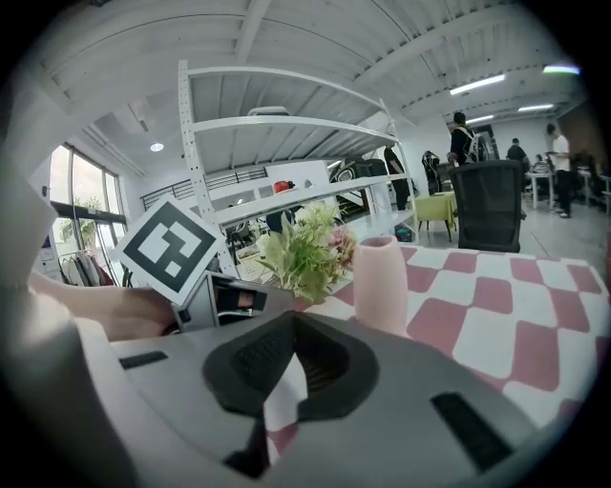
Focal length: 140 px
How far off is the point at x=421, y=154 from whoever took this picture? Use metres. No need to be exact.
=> ~3.07 m
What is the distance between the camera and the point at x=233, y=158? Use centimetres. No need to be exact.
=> ~89 cm
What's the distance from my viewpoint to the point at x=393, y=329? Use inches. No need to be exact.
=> ~5 in
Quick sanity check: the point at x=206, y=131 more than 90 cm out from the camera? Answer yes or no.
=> No
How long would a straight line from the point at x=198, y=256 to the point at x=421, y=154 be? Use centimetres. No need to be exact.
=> ~535 cm
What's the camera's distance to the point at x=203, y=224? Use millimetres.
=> ~106 mm
